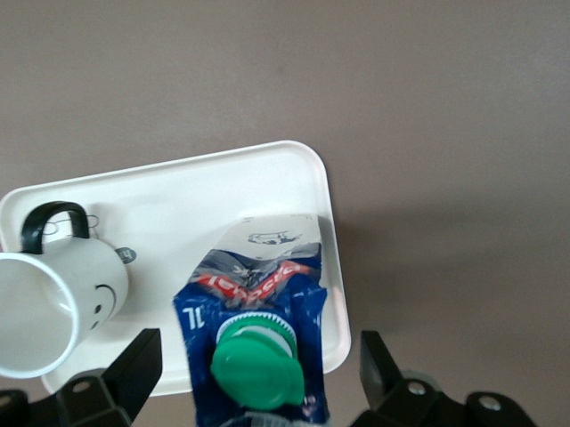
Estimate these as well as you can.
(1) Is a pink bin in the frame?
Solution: no
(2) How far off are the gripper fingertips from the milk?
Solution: ~1.8 inches
